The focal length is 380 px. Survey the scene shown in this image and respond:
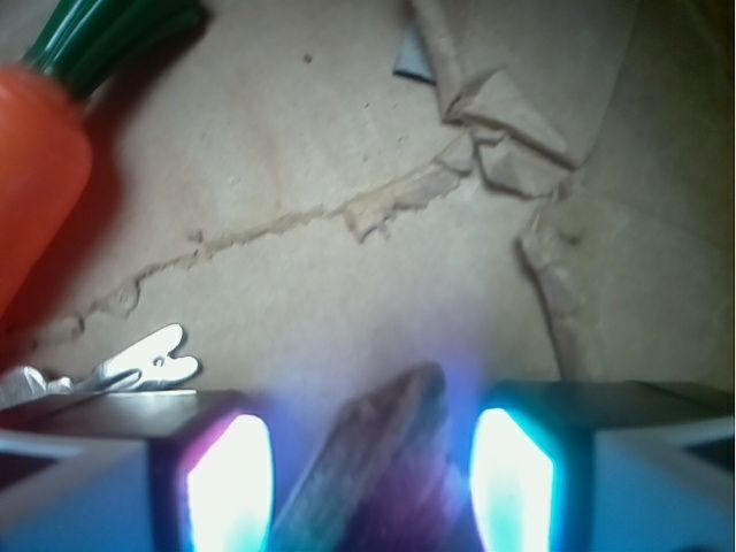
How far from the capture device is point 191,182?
0.071 m

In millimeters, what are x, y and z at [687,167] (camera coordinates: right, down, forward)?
(61, -20, 62)

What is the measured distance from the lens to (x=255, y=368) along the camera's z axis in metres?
0.068

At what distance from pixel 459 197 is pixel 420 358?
0.029 m

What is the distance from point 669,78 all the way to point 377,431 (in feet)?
0.278

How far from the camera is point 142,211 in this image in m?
0.072

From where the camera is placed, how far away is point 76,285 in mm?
71

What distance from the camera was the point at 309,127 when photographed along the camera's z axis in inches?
2.77

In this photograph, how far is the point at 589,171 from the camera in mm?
64

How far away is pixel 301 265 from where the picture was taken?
0.225 feet

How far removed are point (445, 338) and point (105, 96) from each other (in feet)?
0.271

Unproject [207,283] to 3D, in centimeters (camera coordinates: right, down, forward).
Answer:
(-2.6, 0.0, 7.0)

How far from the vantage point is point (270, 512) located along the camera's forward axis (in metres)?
0.065

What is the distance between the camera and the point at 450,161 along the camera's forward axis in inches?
2.64

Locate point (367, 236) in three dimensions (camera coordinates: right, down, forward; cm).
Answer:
(0.3, -0.8, 6.8)

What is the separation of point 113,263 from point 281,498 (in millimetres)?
54

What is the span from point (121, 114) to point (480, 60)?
0.231 ft
